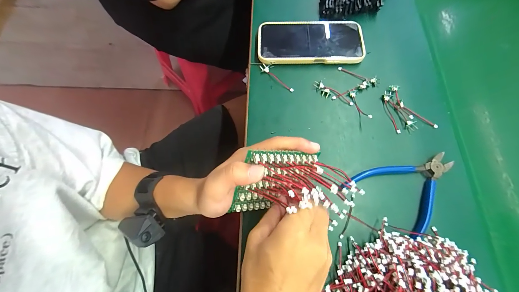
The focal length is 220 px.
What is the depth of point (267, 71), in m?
0.349
